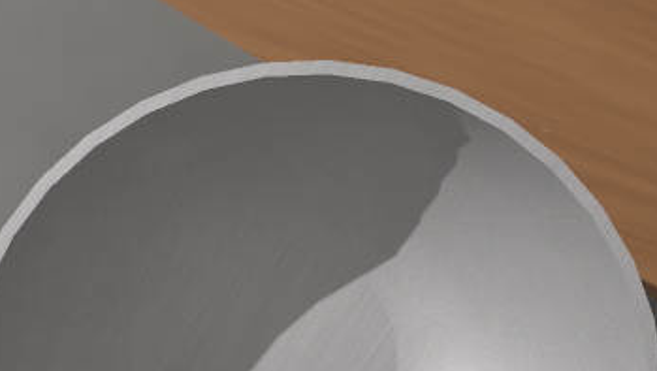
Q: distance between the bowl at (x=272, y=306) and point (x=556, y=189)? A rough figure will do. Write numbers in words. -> Eight centimetres
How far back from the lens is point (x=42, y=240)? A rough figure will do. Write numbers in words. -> Twenty centimetres
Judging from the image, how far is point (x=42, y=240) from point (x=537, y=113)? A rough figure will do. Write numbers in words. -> Fourteen centimetres
